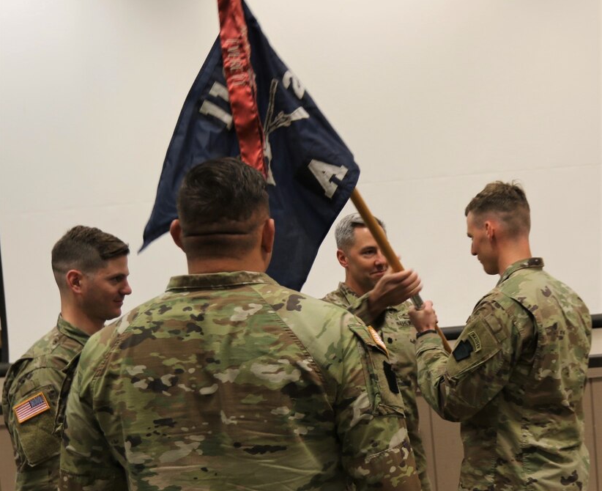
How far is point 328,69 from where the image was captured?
3.40 m

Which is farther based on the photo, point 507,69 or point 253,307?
point 507,69

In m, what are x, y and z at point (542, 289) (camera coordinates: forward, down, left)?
(2.26, 0.14, -0.76)

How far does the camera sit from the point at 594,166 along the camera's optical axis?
3.33m

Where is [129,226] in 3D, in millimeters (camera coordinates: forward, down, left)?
(3450, -89, 819)

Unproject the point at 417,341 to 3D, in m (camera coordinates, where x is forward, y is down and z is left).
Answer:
(2.39, 0.32, -0.38)

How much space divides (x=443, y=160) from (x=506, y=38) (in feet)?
2.08

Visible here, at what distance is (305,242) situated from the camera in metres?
1.93

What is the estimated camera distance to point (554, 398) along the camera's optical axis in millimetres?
2201

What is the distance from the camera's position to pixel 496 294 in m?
2.25

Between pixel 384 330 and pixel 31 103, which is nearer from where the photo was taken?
pixel 384 330

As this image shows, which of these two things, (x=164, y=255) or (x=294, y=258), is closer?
(x=294, y=258)

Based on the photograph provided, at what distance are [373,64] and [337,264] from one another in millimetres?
952

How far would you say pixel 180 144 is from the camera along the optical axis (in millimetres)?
1916

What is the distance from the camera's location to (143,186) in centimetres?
346

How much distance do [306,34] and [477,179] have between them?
1050 millimetres

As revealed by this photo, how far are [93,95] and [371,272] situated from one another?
1673 mm

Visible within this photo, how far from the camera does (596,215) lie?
3337 millimetres

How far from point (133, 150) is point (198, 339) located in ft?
7.97

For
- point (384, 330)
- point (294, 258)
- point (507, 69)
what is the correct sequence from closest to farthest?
point (294, 258) < point (384, 330) < point (507, 69)

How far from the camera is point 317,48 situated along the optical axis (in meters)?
3.40

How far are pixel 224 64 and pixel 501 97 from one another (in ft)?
6.06

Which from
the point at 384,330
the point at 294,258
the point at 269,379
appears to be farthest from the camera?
the point at 384,330
